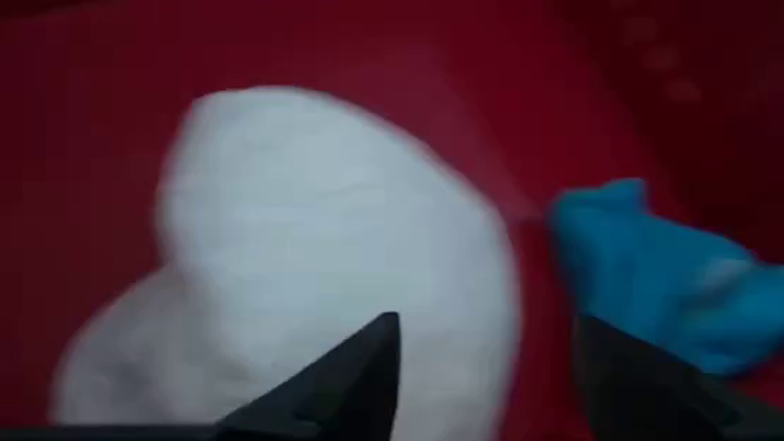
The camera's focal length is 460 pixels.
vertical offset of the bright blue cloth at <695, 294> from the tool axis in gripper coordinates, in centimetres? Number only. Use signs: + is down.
+5.4
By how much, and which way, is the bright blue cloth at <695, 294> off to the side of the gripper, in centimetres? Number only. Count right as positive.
+12.9
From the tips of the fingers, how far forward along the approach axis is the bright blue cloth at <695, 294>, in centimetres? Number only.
14.6
